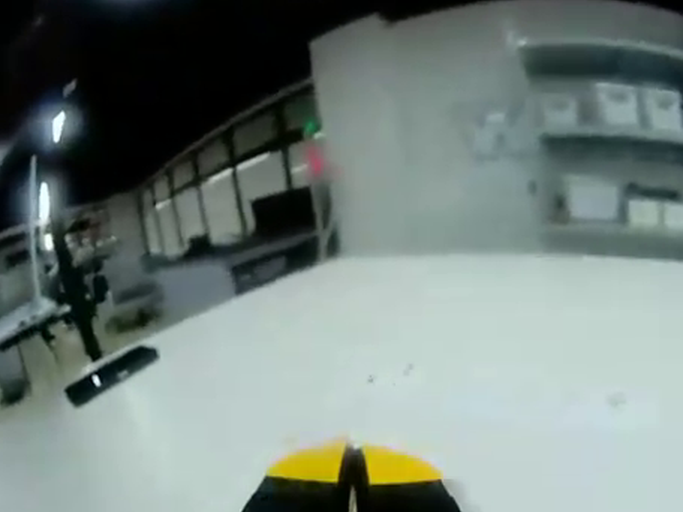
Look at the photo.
how far away is pixel column 231, row 318 from the camera in this shot
A: 0.589m
B: 0.281m
A: 0.589m
depth from camera for pixel column 535, row 330
A: 0.334m
B: 1.393m
C: 2.843m
D: 0.682m
A: 0.334m
Checking: how far is pixel column 231, row 318 from pixel column 532, row 445?
A: 0.235m
B: 0.360m
C: 0.552m
C: 0.552m
What's nearer the camera in this picture, pixel column 361, row 168 or pixel column 560, row 205?
A: pixel column 560, row 205
B: pixel column 361, row 168
A: pixel column 560, row 205
In this picture, how far from the camera is pixel column 532, row 445?
A: 0.229m
B: 0.323m
C: 0.163m
C: 0.163m
What's the depth to pixel column 355, row 328?
A: 0.442m
B: 3.548m
C: 1.772m
D: 0.885m
A: 0.442m
